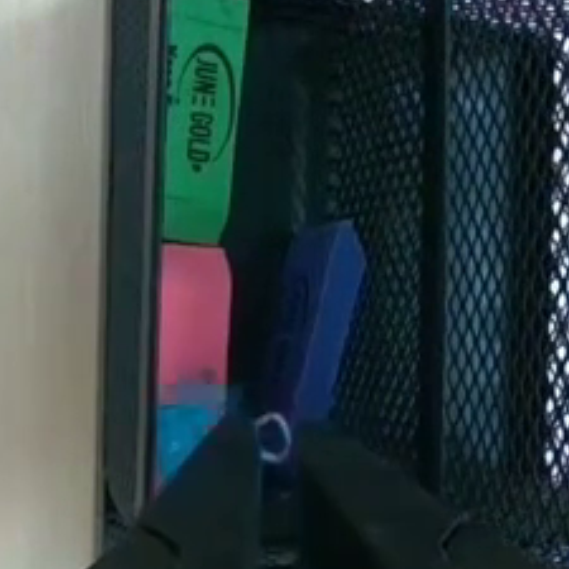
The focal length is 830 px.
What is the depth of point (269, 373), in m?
0.162
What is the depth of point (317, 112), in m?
0.172
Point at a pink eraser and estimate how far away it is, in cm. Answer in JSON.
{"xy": [193, 352], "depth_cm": 15.7}
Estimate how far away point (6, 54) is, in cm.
15.3
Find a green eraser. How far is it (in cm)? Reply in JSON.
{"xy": [208, 24], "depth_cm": 15.6}
